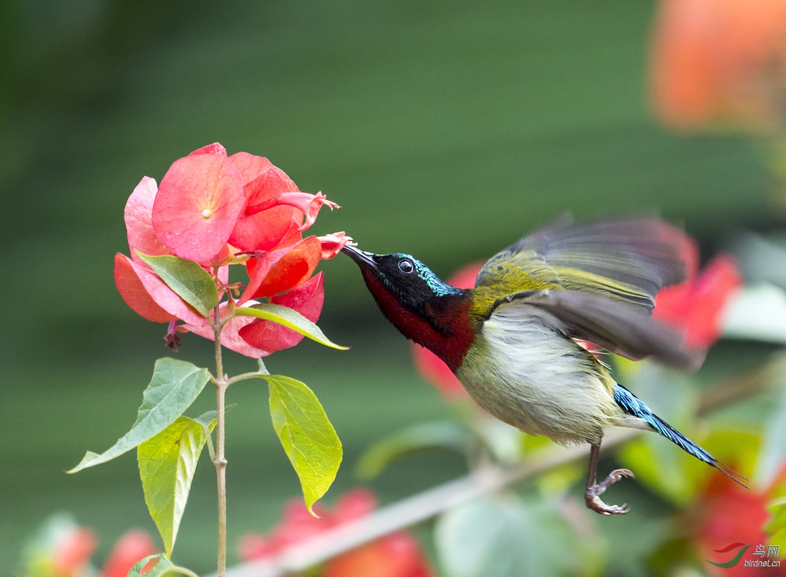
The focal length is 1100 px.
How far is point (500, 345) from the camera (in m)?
0.251
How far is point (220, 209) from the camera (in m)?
0.210
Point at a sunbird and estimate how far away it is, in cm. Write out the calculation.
Location: (550, 328)
Endpoints: (342, 248), (698, 365)
Size in pixels = sqrt((698 - 342)**2 + (365 - 248)**2) = 375 px
True size ~ 8.5 cm
Distance = focal length * true size / size in pixels = 1100 * 8.5 / 375 = 24.9 cm
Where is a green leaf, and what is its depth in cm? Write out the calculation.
Location: (171, 471)
Endpoints: (166, 554), (185, 417)
Size in pixels = sqrt((185 - 166)**2 + (554 - 417)**2) = 138 px
True size ~ 2.6 cm
Distance = focal length * true size / size in pixels = 1100 * 2.6 / 138 = 20.7 cm
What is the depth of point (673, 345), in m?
0.222
